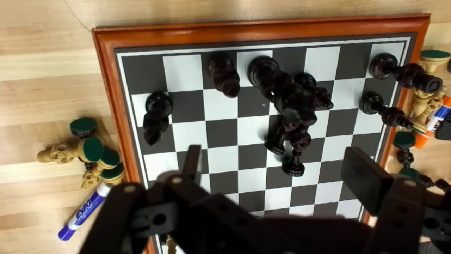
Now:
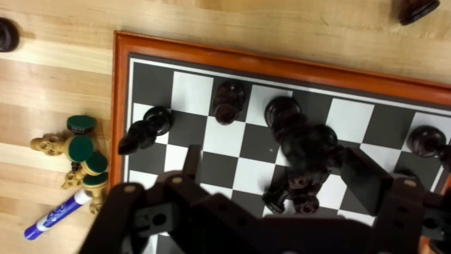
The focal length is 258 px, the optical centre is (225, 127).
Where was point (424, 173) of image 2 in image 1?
[384, 92]
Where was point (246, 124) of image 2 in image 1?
hidden
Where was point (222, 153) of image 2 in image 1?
[222, 119]
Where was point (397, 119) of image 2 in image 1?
[359, 53]
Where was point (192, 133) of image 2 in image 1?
[193, 109]
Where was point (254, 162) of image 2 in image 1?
[251, 118]
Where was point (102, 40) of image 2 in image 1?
[79, 41]
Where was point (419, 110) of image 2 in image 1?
[375, 42]
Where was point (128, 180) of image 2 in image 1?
[143, 164]
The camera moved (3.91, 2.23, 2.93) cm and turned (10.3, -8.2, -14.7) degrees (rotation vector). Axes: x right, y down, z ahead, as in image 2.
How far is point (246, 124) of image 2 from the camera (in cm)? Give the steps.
Match in image 1: hidden, so can't triangulate
Depth by eye ≈ 26.7 cm
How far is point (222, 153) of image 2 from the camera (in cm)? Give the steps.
Match in image 1: (222, 119)
Lens distortion: small
Corrected for the turn = (222, 119) rotated by (-10.3, 8.2, 14.7) degrees = (255, 170)
Parallax in x = 255 - 222 = 33 px
Pixels from centre = 255 - 225 = 30 px
Depth = (focal length · move right - pixels from centre · move ahead) / parallax = (258 · 3.91 - 30 · 2.93) / 33 = (1008.78 - 87.9) / 33 = 920.88 / 33 = 27.9 cm
